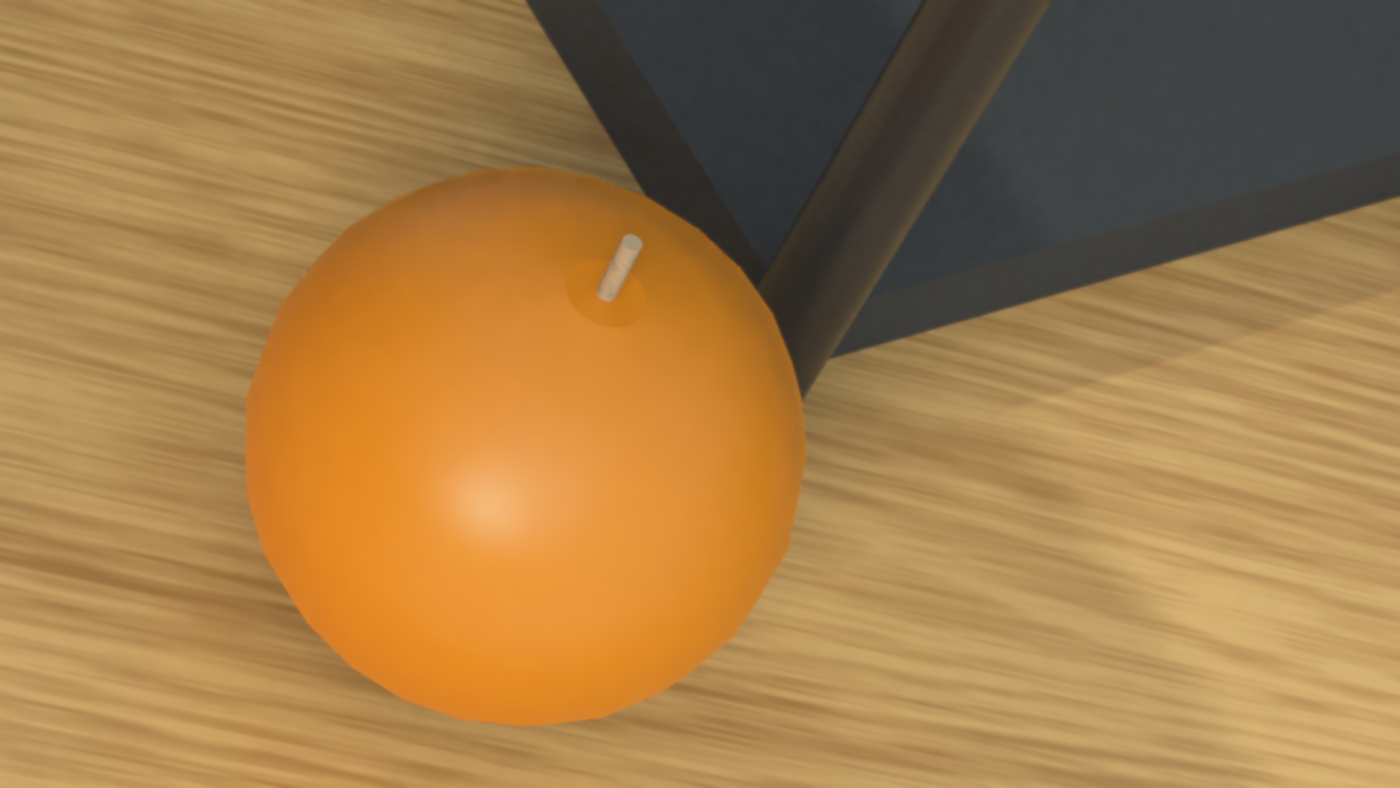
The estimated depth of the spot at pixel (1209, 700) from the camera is 48.6 cm.
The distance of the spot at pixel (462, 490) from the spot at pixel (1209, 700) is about 14.4 cm.
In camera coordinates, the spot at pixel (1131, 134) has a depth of 52.8 cm.
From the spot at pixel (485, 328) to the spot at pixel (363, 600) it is 3.7 cm.
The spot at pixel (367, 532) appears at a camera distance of 39.8 cm.
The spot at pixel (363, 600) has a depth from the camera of 40.2 cm.
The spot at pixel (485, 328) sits 39.6 cm from the camera.
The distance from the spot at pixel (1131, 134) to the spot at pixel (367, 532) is 18.0 cm.
